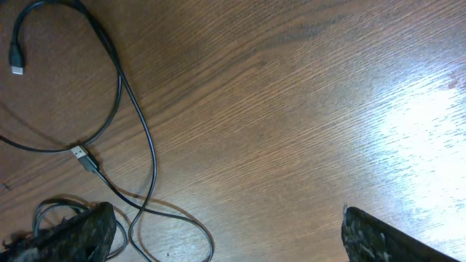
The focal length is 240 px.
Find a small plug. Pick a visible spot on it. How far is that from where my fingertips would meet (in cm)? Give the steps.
Where the fingertips would meet: pixel (230, 217), depth ~ 9.5 cm
Small plug: pixel (15, 57), depth ~ 21.3 cm
Ahead = object depth - fingertip depth = 21.3 - 9.5 = 11.8 cm
Right of the fingertips ~ -19.5 cm
Down from the fingertips ~ -10.1 cm
Straight-line distance = sqrt(ahead**2 + right**2 + down**2) = sqrt(11.8**2 + (-19.5)**2 + (-10.1)**2) = 24.9 cm
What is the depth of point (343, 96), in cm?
18.9
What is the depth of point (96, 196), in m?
0.27
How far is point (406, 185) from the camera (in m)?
0.21
